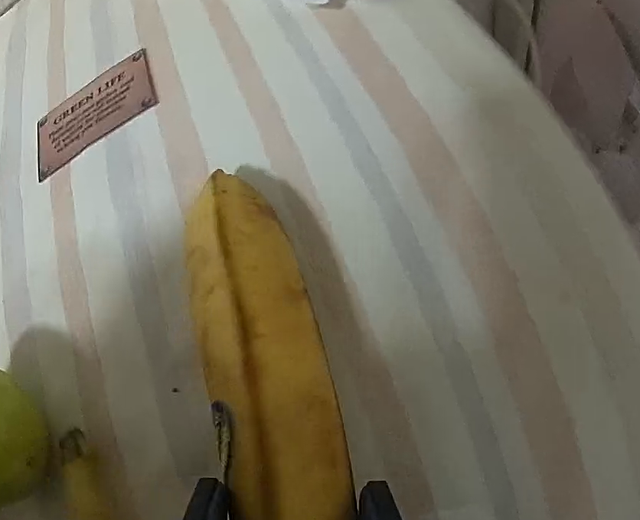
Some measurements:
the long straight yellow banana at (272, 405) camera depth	11.5 centimetres
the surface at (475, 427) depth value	12.0 centimetres
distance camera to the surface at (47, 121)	21.7 centimetres
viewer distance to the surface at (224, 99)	18.3 centimetres
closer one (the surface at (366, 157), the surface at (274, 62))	the surface at (366, 157)
